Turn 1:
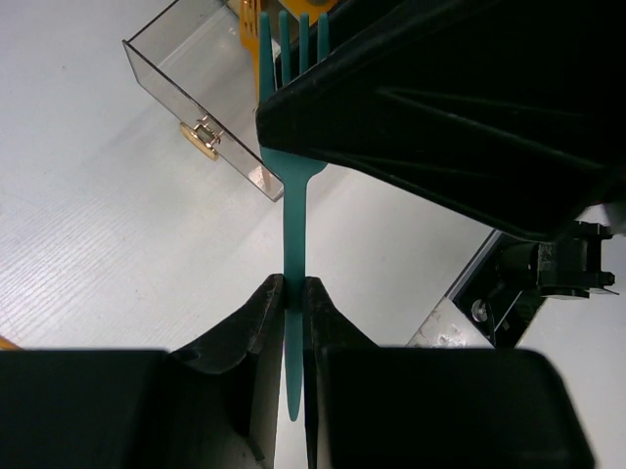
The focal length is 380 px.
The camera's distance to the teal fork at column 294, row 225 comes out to 12.7 cm.
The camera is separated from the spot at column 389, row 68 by 7.9 cm.
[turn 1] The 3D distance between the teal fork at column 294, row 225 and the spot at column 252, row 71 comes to 37.3 cm.
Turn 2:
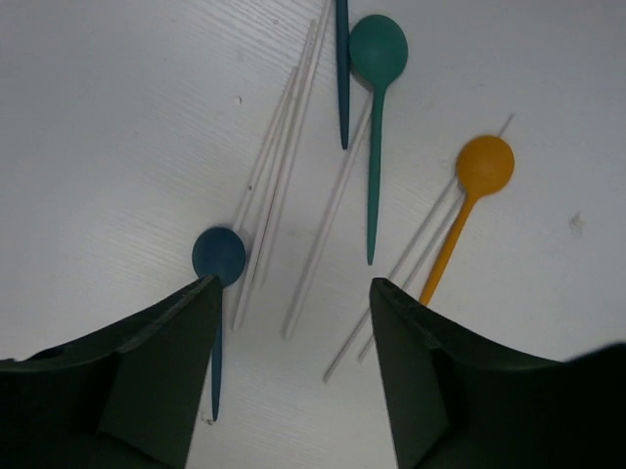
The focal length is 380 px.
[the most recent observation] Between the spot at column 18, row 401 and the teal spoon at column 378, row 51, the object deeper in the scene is the teal spoon at column 378, row 51.
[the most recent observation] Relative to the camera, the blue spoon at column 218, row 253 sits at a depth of 27.1 cm.
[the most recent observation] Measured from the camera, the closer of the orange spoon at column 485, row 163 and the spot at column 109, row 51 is the spot at column 109, row 51.
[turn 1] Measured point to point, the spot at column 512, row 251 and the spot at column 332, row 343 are 48.9 cm apart.
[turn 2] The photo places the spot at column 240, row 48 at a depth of 24.7 cm.
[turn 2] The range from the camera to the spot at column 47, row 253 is 27.2 cm.
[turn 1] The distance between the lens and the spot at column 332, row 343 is 8.2 cm.
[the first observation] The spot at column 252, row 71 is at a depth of 44.2 cm.
